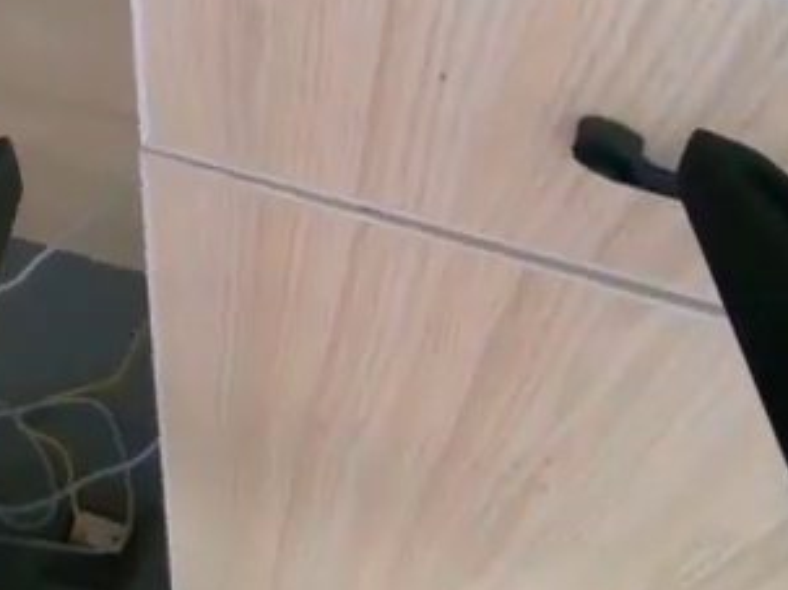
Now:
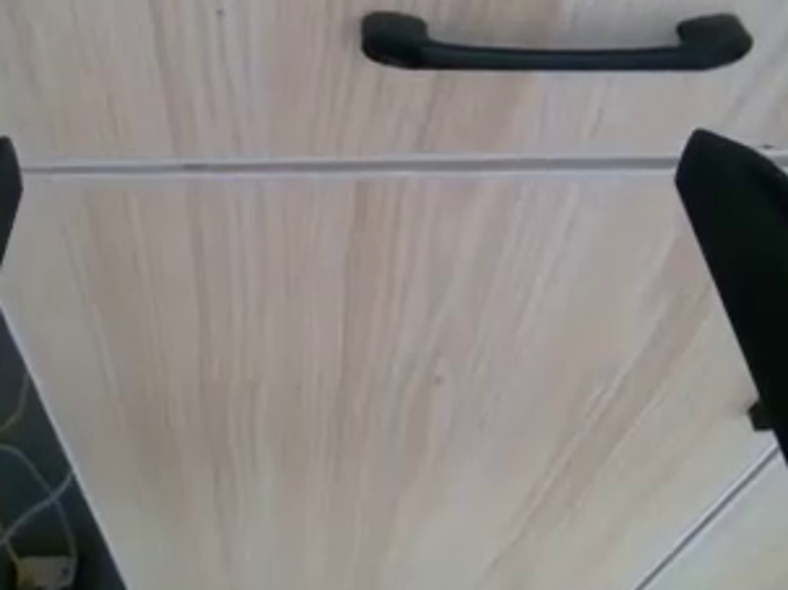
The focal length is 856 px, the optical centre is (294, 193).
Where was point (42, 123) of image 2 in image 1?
[245, 130]
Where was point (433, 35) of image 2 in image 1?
[647, 154]
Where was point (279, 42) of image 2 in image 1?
[491, 119]
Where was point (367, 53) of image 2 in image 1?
[576, 153]
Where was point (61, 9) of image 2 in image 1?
[296, 34]
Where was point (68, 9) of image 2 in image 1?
[303, 36]
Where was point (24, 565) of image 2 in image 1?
[82, 519]
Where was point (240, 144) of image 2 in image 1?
[420, 202]
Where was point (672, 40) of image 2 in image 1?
out of view
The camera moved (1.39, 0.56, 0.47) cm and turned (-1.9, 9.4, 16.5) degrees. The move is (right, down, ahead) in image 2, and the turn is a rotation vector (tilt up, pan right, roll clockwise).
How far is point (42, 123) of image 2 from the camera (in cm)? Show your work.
In image 1: (245, 130)
Lens distortion: small
Without the rotation = (245, 130) rotated by (1.9, -9.4, -16.5) degrees = (82, 137)
Shift in x = 82 - 42 = 40 px
Pixels from centre = 82 - 294 = -212 px
Depth = (focal length * move right - pixels from centre * move ahead) / shift = (856 * 1.39 - (-212) * 0.47) / 40 = (1189.84 - (-99.64)) / 40 = 1289.48 / 40 = 32.2 cm
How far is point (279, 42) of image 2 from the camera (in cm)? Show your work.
In image 1: (491, 119)
Lens distortion: small
Without the rotation = (491, 119) rotated by (1.9, -9.4, -16.5) degrees = (317, 60)
Shift in x = 317 - 279 = 38 px
Pixels from centre = 317 - 294 = 23 px
Depth = (focal length * move right - pixels from centre * move ahead) / shift = (856 * 1.39 - 23 * 0.47) / 38 = (1189.84 - 10.81) / 38 = 1179.03 / 38 = 31.0 cm
